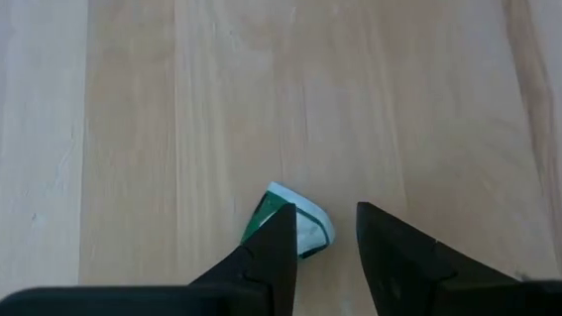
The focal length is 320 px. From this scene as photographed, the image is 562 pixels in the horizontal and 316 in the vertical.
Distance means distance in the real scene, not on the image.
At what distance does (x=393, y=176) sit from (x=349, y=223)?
2.4 centimetres

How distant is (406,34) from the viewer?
126 millimetres

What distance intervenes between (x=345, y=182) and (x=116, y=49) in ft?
0.409

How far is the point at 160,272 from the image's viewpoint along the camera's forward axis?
0.131 m

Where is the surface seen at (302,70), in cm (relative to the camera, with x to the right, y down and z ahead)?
(0.9, -3.6, 13.3)

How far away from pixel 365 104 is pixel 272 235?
6.9 cm

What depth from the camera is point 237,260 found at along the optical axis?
68mm

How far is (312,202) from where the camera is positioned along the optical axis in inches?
4.81

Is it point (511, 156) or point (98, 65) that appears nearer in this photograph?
point (511, 156)

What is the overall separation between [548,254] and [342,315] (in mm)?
72

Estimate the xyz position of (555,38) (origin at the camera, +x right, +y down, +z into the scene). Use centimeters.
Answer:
(10.2, -4.4, 11.3)

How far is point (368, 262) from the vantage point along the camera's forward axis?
0.302 feet

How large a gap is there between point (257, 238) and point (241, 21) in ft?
0.341

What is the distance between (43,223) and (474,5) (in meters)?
0.205

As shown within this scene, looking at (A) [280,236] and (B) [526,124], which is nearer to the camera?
(A) [280,236]

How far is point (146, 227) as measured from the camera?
135 mm

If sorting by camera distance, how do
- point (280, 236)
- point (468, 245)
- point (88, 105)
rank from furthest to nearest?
1. point (88, 105)
2. point (468, 245)
3. point (280, 236)

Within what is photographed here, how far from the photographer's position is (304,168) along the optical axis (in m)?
0.125

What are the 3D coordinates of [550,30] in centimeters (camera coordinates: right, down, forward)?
(10.1, -4.8, 11.4)

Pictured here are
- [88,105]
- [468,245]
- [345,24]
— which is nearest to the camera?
[468,245]

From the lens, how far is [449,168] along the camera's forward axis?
0.114 metres

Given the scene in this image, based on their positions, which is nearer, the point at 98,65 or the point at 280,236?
the point at 280,236

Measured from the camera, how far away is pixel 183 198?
0.134m
